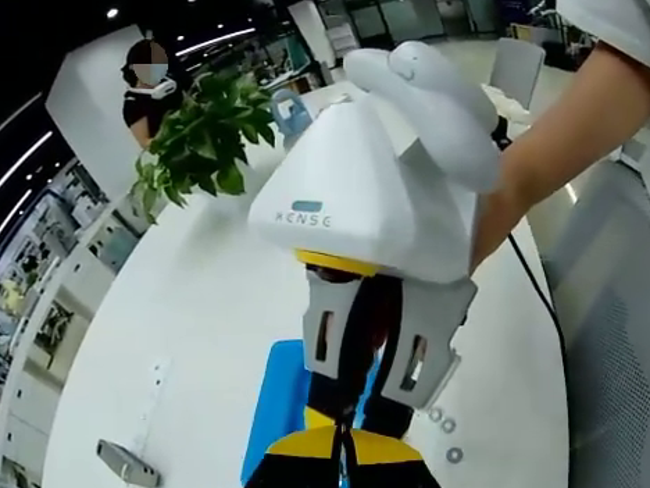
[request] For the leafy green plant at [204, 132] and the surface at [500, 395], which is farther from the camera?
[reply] the leafy green plant at [204, 132]
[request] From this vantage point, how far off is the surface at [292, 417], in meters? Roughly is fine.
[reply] 0.28 meters
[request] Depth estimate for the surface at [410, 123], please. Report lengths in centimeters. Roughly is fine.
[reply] 7 centimeters
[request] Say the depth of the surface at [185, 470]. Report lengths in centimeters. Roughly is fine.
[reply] 28 centimeters
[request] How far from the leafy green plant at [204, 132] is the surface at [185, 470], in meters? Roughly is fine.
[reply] 0.57 meters
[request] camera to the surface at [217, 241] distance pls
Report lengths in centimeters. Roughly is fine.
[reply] 65 centimeters
